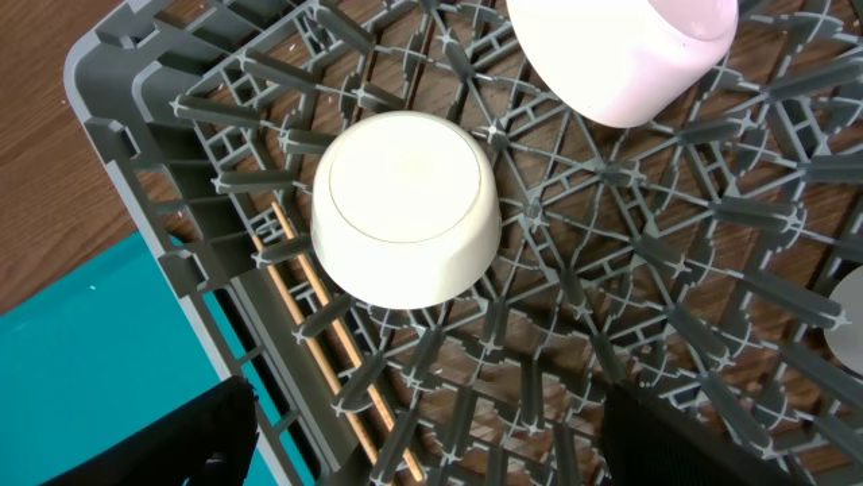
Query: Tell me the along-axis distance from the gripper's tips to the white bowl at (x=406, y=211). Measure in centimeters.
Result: about 13.9 centimeters
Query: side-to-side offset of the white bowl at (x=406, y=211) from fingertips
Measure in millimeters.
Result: 12 millimeters to the left
